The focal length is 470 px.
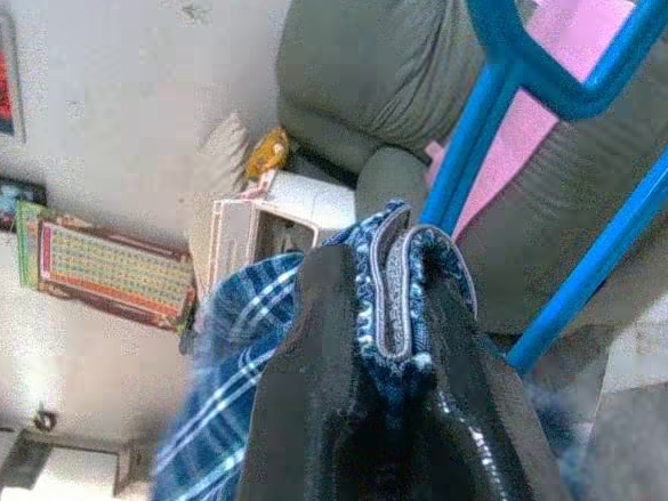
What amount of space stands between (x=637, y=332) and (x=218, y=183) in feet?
3.76

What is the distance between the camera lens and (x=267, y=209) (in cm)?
116.0

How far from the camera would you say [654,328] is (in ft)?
2.95

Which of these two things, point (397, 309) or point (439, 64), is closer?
point (397, 309)

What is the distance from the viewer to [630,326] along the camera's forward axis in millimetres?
945

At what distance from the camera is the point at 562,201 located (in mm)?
786

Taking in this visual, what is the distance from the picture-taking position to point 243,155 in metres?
1.43

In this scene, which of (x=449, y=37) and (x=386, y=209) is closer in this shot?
(x=386, y=209)

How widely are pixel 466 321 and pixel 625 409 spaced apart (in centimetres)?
105.8

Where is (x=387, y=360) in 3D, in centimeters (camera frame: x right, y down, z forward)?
(0.7, 1.5, 6.1)

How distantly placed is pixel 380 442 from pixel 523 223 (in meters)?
0.83

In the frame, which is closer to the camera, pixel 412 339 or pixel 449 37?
pixel 412 339

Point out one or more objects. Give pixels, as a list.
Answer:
- hanger bars (556,85)

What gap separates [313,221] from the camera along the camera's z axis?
1132mm

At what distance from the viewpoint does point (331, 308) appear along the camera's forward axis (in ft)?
0.23

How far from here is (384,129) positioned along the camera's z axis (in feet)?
4.15

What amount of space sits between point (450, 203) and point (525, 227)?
793mm

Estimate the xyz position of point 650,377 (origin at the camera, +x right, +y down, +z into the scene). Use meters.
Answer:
(0.618, 0.248, 0.882)
